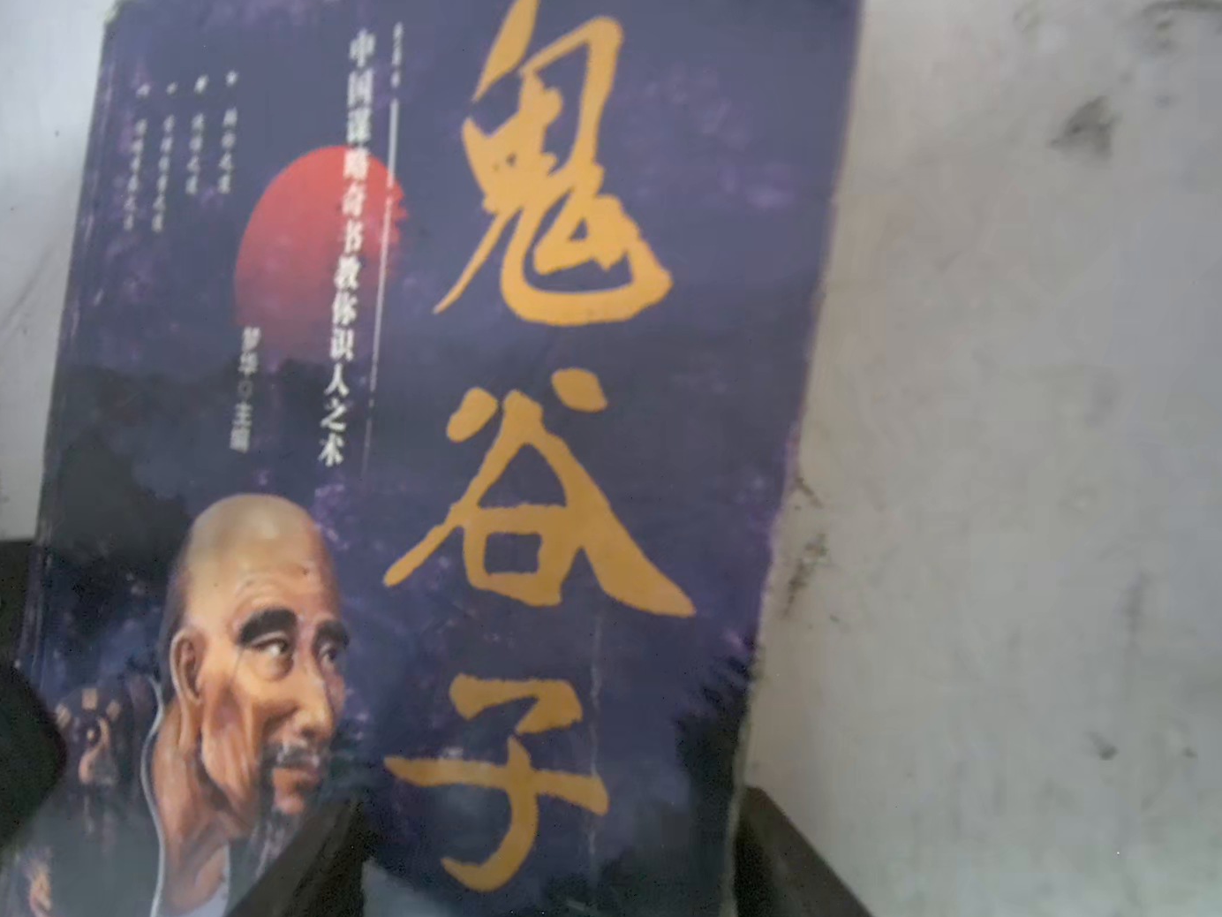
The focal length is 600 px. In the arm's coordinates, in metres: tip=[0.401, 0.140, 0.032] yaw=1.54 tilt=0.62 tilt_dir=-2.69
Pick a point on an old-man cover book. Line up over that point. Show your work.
Old-man cover book: pixel (456, 216)
Where the gripper would land: (531, 822)
Gap right in the picture ≈ -0.011 m
Gap up in the picture ≈ 0.090 m
Picture right, in the arm's axes = (cos(yaw), sin(yaw)) = (cos(1.54), sin(1.54)) = (0.031, 1.000)
Picture up, in the arm's axes = (-sin(yaw), cos(yaw)) = (-1.000, 0.031)
Move = gap right × picture right + gap up × picture up = -0.011 × (0.031, 1.000) + 0.090 × (-1.000, 0.031) = (-0.090, -0.008) m
Goal = tip + move = (0.401, 0.140) + (-0.090, -0.008) = (0.311, 0.132) m
Length of the move = √((-0.090)² + (-0.008)²) = 0.090 m
Lined up before the move (within 0.02 m)? 0.090 ≥ 0.02, so no
